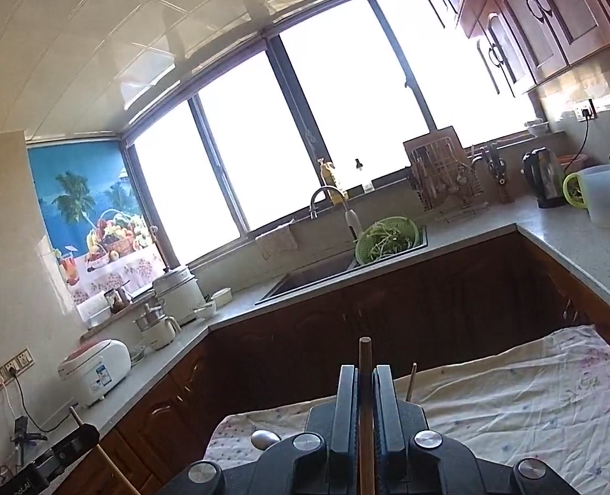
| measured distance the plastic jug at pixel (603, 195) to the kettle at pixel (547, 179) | 40.0 centimeters. |
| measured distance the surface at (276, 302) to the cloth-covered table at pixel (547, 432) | 120.7 centimeters. |
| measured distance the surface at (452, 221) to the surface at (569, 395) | 117.4 centimeters. |
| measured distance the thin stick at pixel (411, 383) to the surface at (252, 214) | 184.0 centimeters. |
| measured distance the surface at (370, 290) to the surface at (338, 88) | 125.7 centimeters. |
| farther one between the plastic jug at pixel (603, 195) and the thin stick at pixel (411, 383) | The plastic jug. |
